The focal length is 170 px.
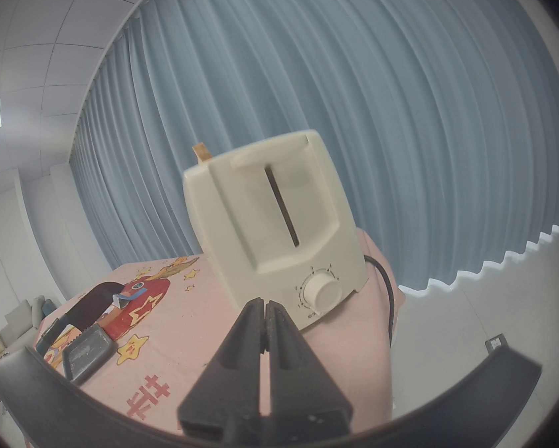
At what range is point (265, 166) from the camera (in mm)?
108

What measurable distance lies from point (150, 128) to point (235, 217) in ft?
4.274

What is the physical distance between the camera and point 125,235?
161.7 centimetres

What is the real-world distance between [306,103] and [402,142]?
0.427 metres

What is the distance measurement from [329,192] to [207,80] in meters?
0.969

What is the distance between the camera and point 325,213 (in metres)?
0.132

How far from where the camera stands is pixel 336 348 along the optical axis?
11.7cm

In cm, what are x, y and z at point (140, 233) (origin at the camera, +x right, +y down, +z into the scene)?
(-140.1, 11.4, 143.4)

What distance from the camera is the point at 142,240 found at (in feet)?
4.825

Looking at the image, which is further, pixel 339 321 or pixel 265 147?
pixel 339 321

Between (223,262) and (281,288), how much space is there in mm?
46

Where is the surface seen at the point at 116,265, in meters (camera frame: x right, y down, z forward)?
(-2.847, 0.783, 2.246)

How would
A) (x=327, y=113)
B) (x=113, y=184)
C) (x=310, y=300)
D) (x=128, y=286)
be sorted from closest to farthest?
(x=310, y=300) → (x=128, y=286) → (x=327, y=113) → (x=113, y=184)

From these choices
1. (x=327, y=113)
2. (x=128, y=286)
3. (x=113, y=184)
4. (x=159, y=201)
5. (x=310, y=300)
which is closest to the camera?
(x=310, y=300)

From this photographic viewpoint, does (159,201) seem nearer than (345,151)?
No

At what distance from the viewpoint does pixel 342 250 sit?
14.0 centimetres

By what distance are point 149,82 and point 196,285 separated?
1.428 meters

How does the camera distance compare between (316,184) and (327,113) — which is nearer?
(316,184)

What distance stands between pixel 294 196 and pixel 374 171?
0.705 metres

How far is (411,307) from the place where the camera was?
787mm

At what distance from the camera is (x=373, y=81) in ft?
1.638

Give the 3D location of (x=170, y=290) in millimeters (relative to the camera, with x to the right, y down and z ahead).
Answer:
(-219, 139, 302)

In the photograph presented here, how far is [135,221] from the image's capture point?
1382 millimetres
